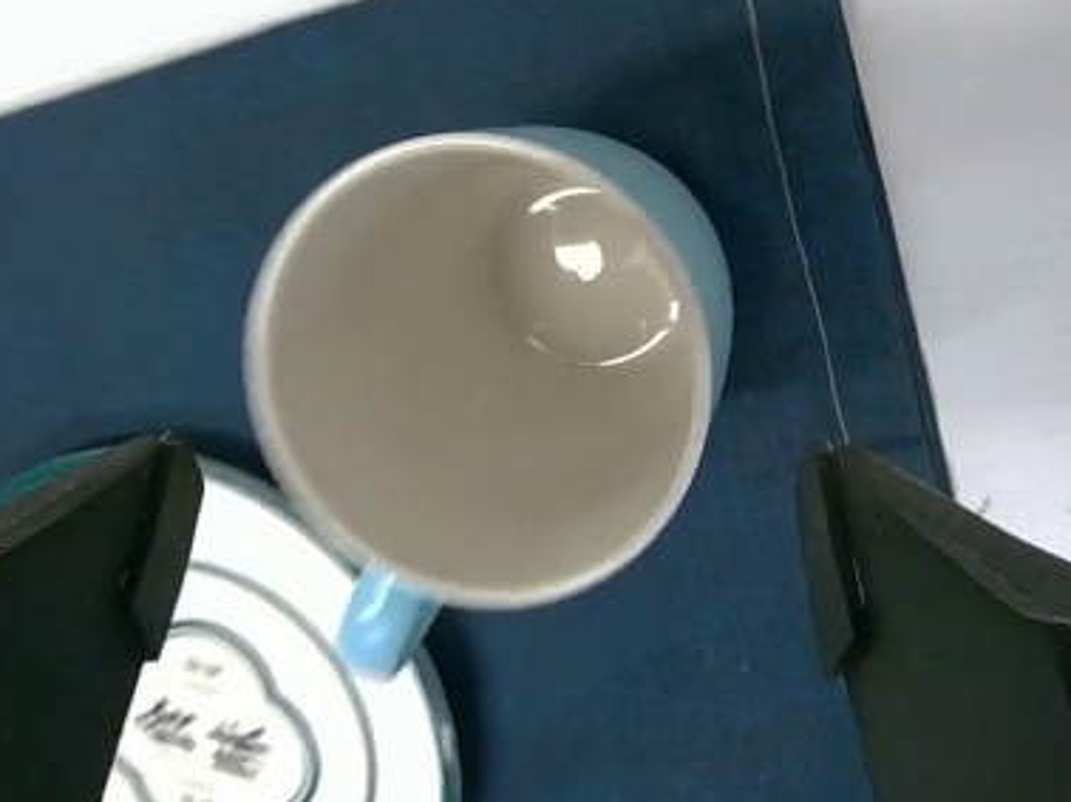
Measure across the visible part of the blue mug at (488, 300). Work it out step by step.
Physical size ≈ 8.4 cm
Edges: (488, 131), (488, 610)
Size in the image = 610 - 131 = 479 px
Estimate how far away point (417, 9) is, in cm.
28.1
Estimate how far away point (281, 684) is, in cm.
33.4
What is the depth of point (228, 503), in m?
0.317
